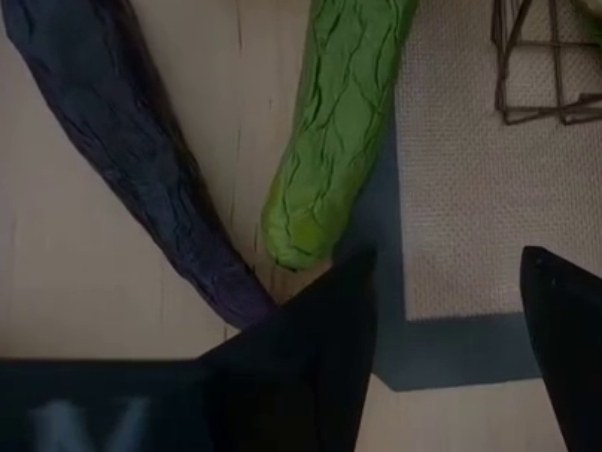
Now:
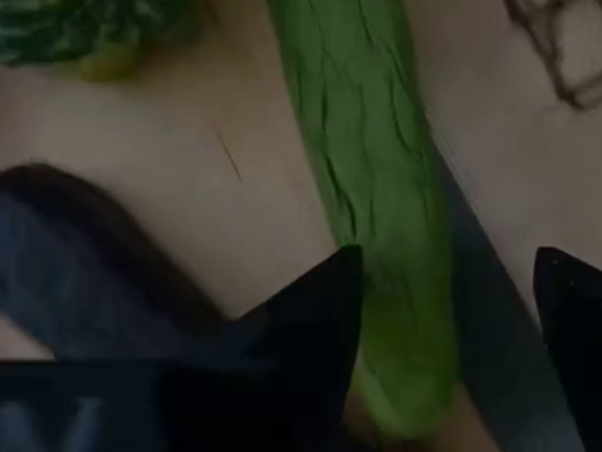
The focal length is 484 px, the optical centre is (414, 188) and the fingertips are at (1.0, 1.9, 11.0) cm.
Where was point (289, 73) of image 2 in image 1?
out of view
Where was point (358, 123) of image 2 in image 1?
[352, 49]
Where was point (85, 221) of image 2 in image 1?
[117, 15]
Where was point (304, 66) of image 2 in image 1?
out of view
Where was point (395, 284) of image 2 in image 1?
[324, 163]
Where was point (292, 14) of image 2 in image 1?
out of view
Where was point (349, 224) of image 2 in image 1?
[313, 111]
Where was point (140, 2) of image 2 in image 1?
out of view
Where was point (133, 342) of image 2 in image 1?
[119, 116]
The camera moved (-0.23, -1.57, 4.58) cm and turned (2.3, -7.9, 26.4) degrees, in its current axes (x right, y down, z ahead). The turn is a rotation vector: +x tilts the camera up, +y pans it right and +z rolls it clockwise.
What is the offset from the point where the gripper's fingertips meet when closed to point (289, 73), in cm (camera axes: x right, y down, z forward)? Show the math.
Match in image 1: out of view, so can't triangulate
Depth ≈ 13.1 cm
Right of the camera = (x - centre x) · depth / focal length = (289 - 414) · 13.1 / 484 = -3.4 cm
Down from the camera = (y - centre y) · depth / focal length = (73 - 188) · 13.1 / 484 = -3.1 cm
Offset = (right, down, depth) - fingertips = (-3.4, -3.1, 13.1) - (1.0, 1.9, 11.0) = (-4.4, -5.0, 2.1) cm
Would closing now pinch that exact spot? no
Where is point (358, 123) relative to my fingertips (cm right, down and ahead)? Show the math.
Match in image 1: (352, 49)
Lens distortion: small
Without the rotation = (352, 49) rotated by (-2.3, 7.9, -26.4) degrees = (368, 97)
Shift in y = 97 - 123 = -26 px
Pixels from centre = 97 - 188 = -91 px
Depth = (focal length · move down - pixels from centre · move ahead) / shift = (484 · (-1.57) - (-91) · 4.58) / (-26) = (-759.88 - (-416.78)) / (-26) = -343.1 / (-26) = 13.2 cm
Right of the camera = (x - centre x) · depth / focal length = (358 - 414) · 13.2 / 484 = -1.5 cm
Down from the camera = (y - centre y) · depth / focal length = (123 - 188) · 13.2 / 484 = -1.8 cm
Offset = (right, down, depth) - fingertips = (-1.5, -1.8, 13.2) - (1.0, 1.9, 11.0) = (-2.5, -3.7, 2.2) cm
Would closing now pinch that exact spot? no
